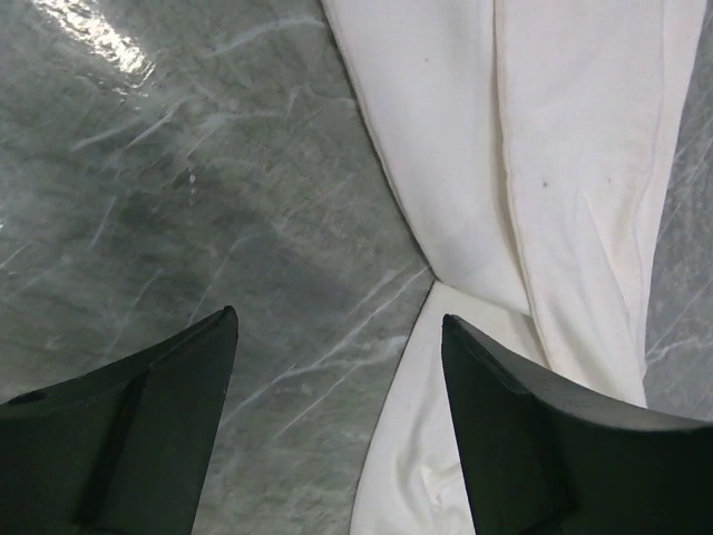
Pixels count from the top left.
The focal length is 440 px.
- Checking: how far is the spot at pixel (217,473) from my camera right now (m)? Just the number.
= 0.216
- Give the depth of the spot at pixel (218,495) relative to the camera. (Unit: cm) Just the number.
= 22.1
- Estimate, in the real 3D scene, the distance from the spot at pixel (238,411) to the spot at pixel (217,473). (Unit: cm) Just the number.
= 3.5
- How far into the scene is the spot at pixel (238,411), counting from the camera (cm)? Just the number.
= 21.1
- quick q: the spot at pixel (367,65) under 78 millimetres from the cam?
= No
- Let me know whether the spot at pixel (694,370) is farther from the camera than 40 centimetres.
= Yes
